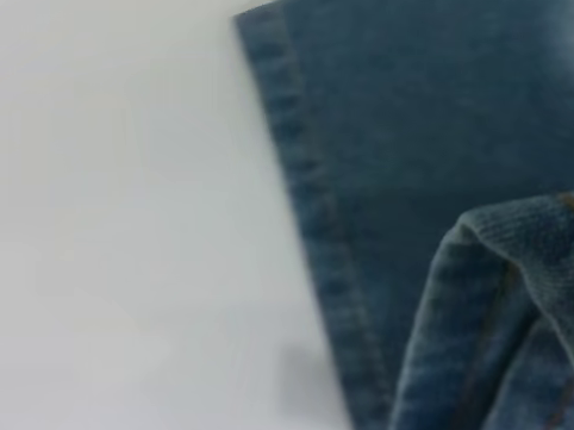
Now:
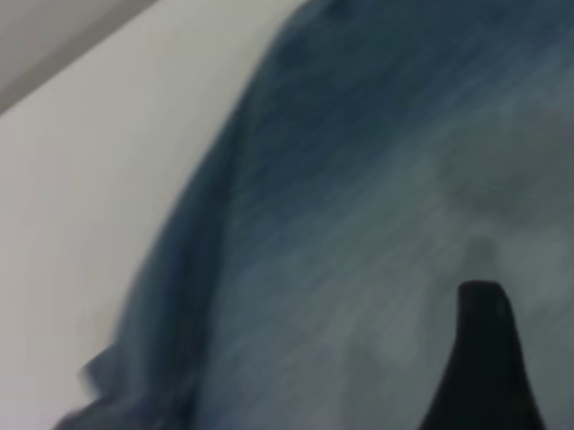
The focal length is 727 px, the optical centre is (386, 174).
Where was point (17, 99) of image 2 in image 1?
out of view
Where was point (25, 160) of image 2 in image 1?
out of view
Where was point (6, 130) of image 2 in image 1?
out of view
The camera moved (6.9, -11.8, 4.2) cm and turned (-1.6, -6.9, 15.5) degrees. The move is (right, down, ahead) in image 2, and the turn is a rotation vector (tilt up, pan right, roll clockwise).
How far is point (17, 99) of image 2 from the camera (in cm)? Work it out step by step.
In image 1: out of view, so can't triangulate
Depth by eye ≈ 28.1 cm
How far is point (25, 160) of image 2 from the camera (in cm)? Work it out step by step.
In image 1: out of view, so can't triangulate
Depth by eye ≈ 27.6 cm
